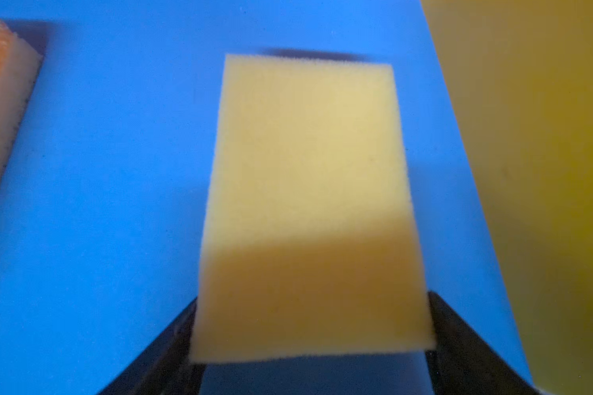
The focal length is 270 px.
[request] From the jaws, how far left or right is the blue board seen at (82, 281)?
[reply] 86 mm to the left
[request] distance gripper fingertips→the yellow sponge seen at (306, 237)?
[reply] 36 mm
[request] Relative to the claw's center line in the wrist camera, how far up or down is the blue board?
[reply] 7 mm up
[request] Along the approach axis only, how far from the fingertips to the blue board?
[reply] 6 mm
